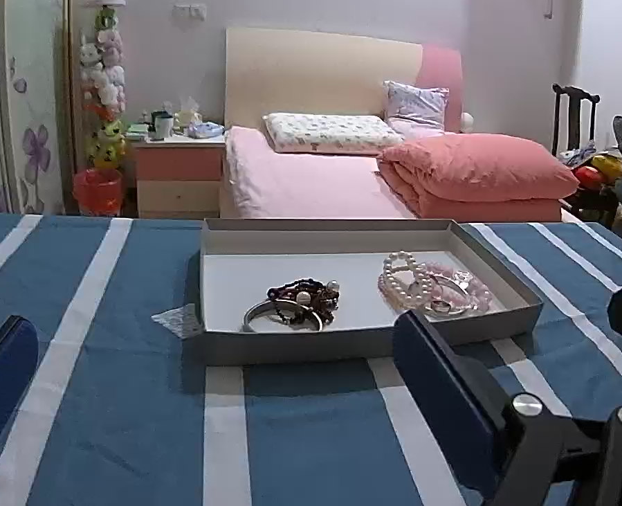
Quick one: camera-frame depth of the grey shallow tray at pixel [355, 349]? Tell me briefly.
It's about 0.34 m away.

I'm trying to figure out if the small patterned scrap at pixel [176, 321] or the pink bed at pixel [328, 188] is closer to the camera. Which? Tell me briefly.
The small patterned scrap is closer.

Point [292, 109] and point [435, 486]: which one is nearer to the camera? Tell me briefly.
Point [435, 486] sits closer.

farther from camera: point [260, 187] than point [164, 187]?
No.

